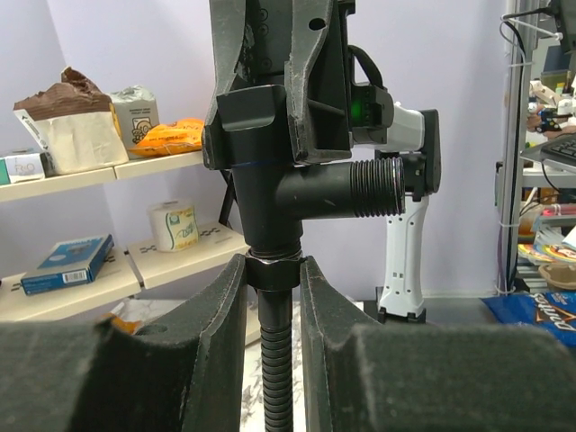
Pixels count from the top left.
Estimate the camera's range to the surface at (21, 35). (in inches)
30.6 in
I'd like to know how much farther the surface at (465, 283) is than the surface at (538, 149) from where the camera is. (in inches)
11.0 in
Estimate depth: the surface at (373, 124). (in inches)
12.2 in
Work out how far the surface at (497, 404) is from the camera's viewpoint. (in inches)
1.2 in
How far from the camera would you say the surface at (22, 284) is (inches)?
24.3 in
